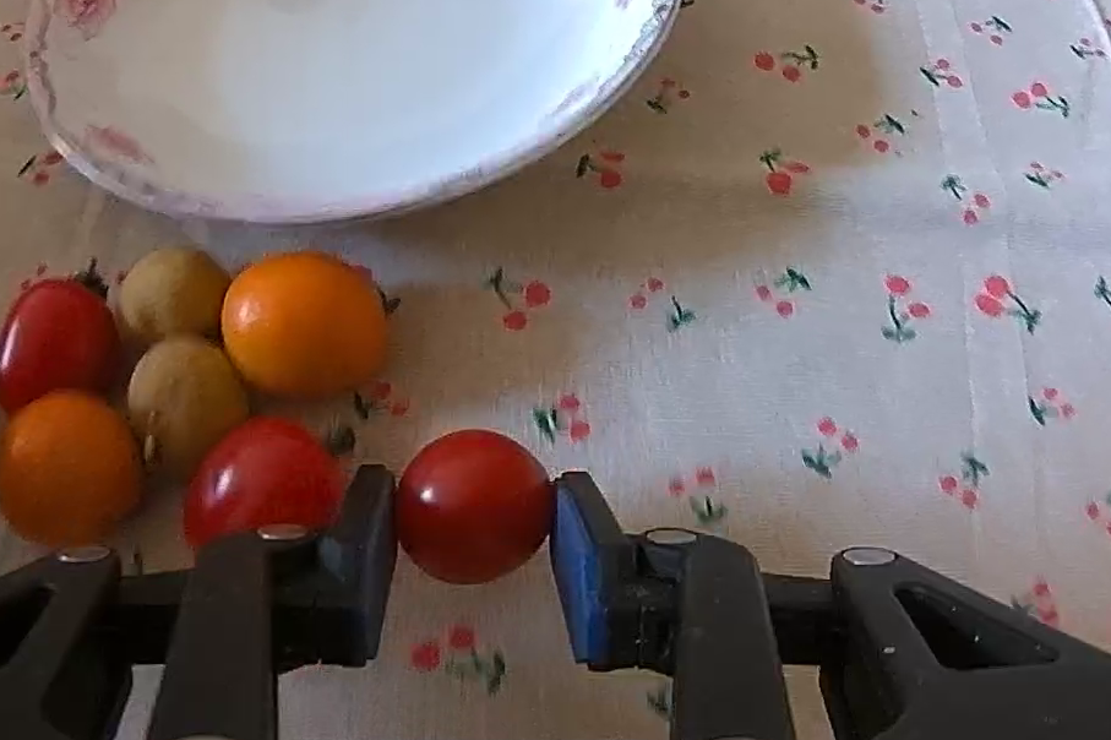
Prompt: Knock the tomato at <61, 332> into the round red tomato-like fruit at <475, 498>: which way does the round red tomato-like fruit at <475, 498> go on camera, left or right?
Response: right

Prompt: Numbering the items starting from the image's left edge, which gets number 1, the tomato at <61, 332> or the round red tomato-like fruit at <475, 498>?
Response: the tomato

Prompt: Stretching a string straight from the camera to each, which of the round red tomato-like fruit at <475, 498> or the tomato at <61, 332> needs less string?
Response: the round red tomato-like fruit

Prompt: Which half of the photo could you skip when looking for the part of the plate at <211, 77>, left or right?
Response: right

